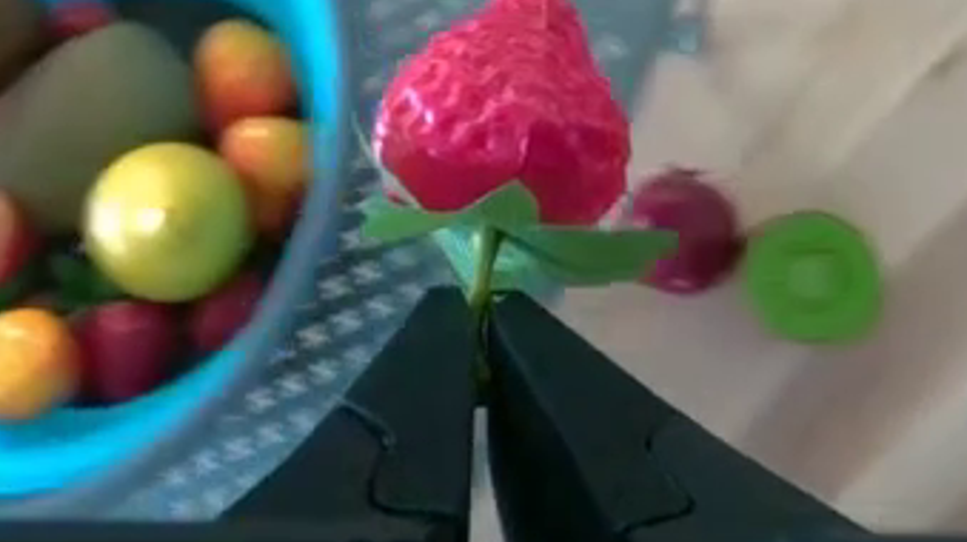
Query: If someone looked at this image through the back of the sheet, on which side of the orange-yellow fruit at [18, 355] would they see the small orange fruit at [241, 64], left or right?
(1) right
(2) left
Result: 2
Query: If this photo were mirrored by mistake, on which side of the red strawberry at [500, 112] would the small orange fruit at [241, 64] appear, right or left?
(1) right
(2) left
Result: 1
Query: A robot must reject the incorrect claim about distance to the camera. Which does it reject: the red strawberry at [500, 112] is nearer or the small orange fruit at [241, 64] is nearer?
(1) the small orange fruit is nearer
(2) the red strawberry is nearer
Result: 1
Query: Which is safer from a crop that removes the top part of the photo, the orange-yellow fruit at [18, 355] or the red strawberry at [500, 112]?
(1) the red strawberry
(2) the orange-yellow fruit
Result: 2
Query: Relative to the orange-yellow fruit at [18, 355], is steering to the left a move toward or away from it?
(1) away from
(2) toward
Result: 2
Query: Using a heat-style depth colormap where near is light and far is dark, would the red strawberry at [500, 112] or the small orange fruit at [241, 64] be the lighter patch? Pick the small orange fruit at [241, 64] or the red strawberry at [500, 112].
(1) the small orange fruit
(2) the red strawberry
Result: 2
